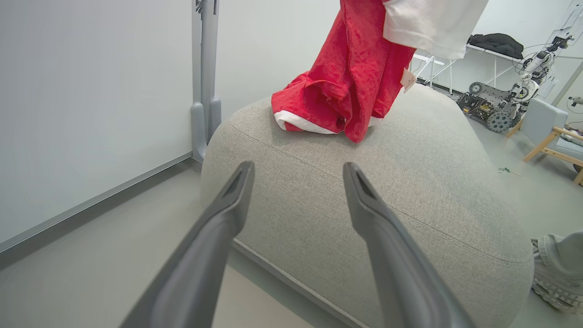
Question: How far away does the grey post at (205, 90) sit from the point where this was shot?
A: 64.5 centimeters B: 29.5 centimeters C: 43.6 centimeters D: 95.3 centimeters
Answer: A: 64.5 centimeters

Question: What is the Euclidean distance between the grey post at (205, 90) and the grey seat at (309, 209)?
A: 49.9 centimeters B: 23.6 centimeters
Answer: A: 49.9 centimeters

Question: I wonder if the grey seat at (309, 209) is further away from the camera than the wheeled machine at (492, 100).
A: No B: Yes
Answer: A: No

